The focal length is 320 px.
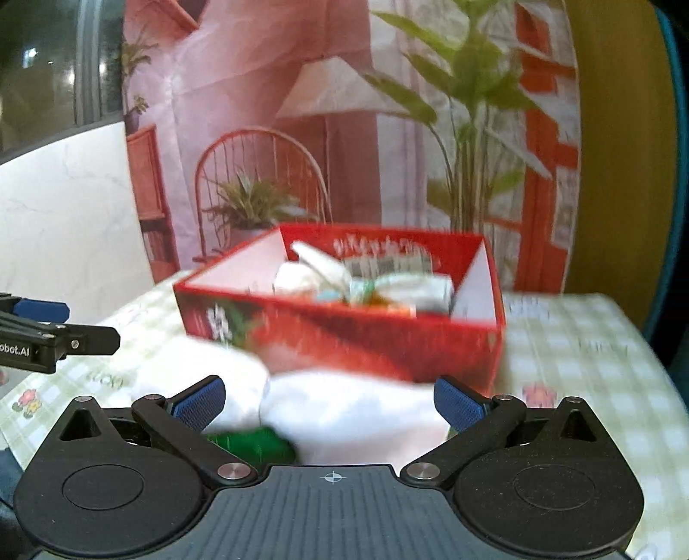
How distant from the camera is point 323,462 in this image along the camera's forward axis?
0.678 feet

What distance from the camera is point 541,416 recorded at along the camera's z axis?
74 millimetres

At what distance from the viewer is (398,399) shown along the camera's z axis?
21.1 cm

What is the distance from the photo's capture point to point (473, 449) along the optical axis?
62 millimetres

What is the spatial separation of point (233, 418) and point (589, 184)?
2.169 feet

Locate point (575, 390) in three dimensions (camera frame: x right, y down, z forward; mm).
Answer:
(281, 104, 284)

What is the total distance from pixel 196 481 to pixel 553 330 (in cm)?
49.7

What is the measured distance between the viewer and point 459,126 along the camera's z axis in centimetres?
49.4

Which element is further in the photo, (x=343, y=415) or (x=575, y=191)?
(x=575, y=191)

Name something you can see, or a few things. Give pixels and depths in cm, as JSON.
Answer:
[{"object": "red box", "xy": [345, 336], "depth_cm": 24.6}]

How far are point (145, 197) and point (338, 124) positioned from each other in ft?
2.389

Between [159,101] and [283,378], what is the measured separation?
94.0 centimetres

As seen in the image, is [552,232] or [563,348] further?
[552,232]

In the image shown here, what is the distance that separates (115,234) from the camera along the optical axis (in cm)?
103.4

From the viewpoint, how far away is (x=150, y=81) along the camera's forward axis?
703 mm

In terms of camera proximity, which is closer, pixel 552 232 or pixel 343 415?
pixel 343 415

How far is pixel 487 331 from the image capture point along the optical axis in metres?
0.198

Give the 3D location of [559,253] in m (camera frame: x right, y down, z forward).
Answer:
(0.441, -0.092, 0.508)
